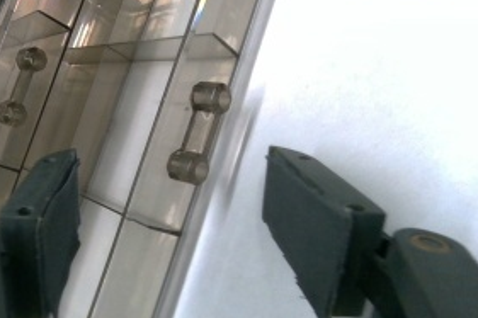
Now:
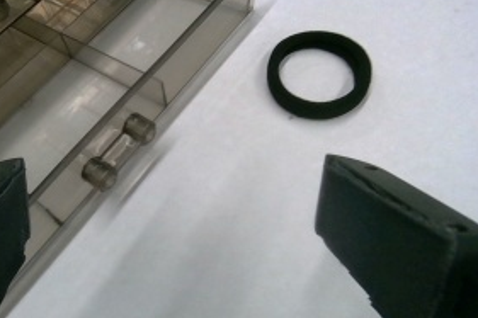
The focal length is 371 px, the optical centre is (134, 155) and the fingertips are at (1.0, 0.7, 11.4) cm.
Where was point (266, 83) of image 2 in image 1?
out of view
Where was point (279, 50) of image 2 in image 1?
out of view
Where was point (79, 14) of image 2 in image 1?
[116, 13]
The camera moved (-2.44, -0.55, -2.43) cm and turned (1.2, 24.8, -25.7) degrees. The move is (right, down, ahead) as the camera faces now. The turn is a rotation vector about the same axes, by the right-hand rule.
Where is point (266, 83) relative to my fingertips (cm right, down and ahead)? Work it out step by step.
Match in image 1: out of view, so can't triangulate
Estimated depth ≈ 17.1 cm
Right of the camera = (x − centre x) × depth ÷ focal length = (266 − 134) × 17.1 ÷ 371 = 6.1 cm
Down from the camera = (y − centre y) × depth ÷ focal length = (83 − 155) × 17.1 ÷ 371 = -3.3 cm
From the fingertips = (right, down, depth) − fingertips = (6.1, -3.3, 17.1) − (1.0, 0.7, 11.4) = (5.1, -4.0, 5.7) cm
Would the fingertips close on that exact spot? no
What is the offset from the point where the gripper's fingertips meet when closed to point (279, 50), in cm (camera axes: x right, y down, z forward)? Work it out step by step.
Match in image 1: out of view, so can't triangulate
Estimated depth ≈ 17.1 cm
Right of the camera = (x − centre x) × depth ÷ focal length = (279 − 134) × 17.1 ÷ 371 = 6.7 cm
Down from the camera = (y − centre y) × depth ÷ focal length = (50 − 155) × 17.1 ÷ 371 = -4.8 cm
From the fingertips = (right, down, depth) − fingertips = (6.7, -4.8, 17.1) − (1.0, 0.7, 11.4) = (5.7, -5.5, 5.7) cm
Would the fingertips close on that exact spot? no
